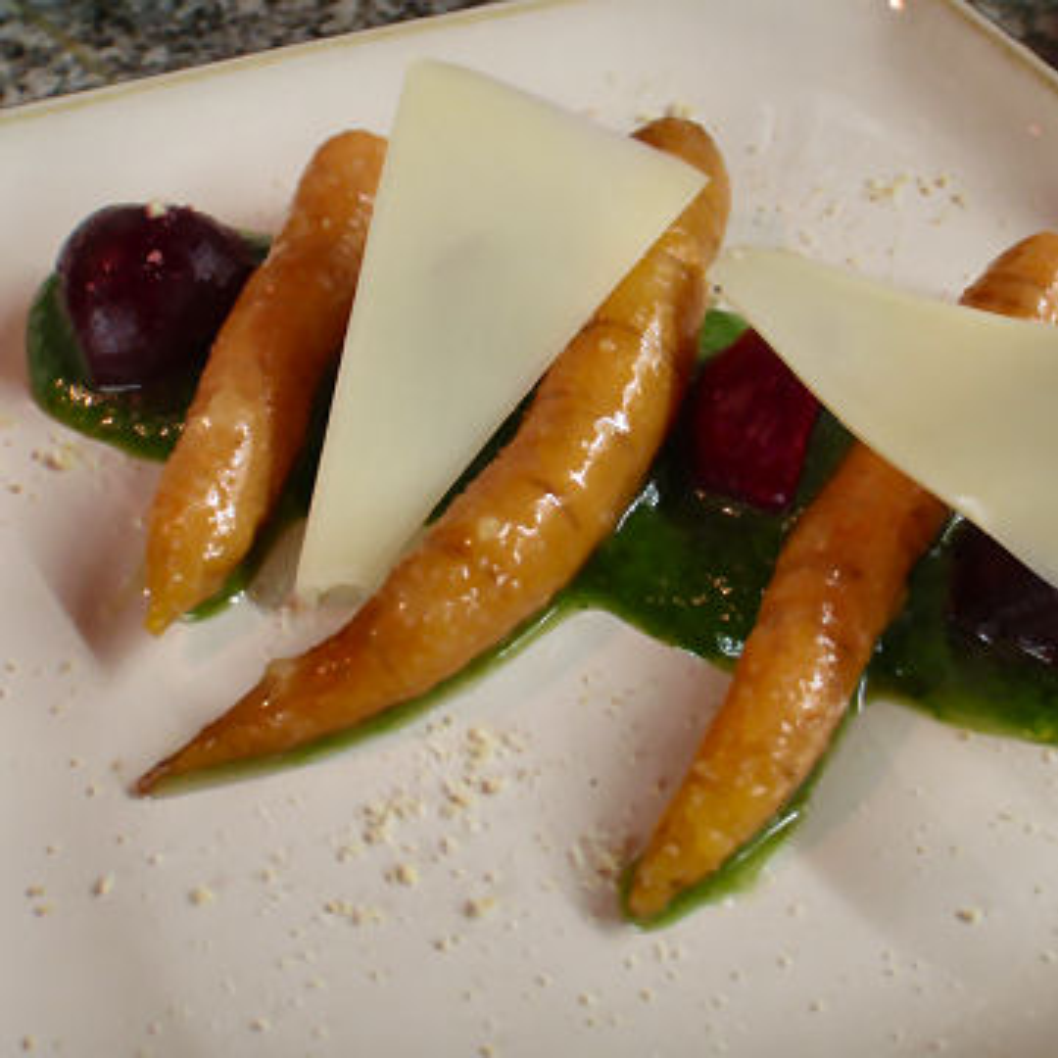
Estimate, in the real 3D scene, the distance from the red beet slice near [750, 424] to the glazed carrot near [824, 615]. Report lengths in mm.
~30 mm

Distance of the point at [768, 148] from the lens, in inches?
~12.3 in

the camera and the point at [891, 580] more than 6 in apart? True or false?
true

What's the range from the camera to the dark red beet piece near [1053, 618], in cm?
~24.6 cm

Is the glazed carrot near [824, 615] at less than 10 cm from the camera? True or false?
false

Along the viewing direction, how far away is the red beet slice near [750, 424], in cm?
~26.2 cm

